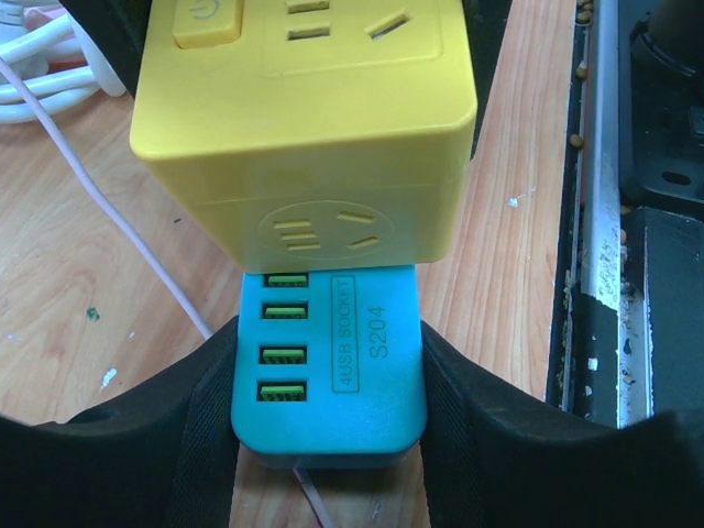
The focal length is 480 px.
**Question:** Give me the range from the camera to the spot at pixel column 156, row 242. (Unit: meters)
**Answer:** 0.180

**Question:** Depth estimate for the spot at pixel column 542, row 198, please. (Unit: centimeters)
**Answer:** 19.8

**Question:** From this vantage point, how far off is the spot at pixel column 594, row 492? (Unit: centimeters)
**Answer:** 4.8

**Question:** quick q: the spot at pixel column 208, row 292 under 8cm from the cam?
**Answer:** No.

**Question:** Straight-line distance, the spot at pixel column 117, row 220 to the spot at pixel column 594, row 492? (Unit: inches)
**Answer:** 7.2

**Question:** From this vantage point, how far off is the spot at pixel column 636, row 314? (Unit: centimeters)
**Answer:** 17.2

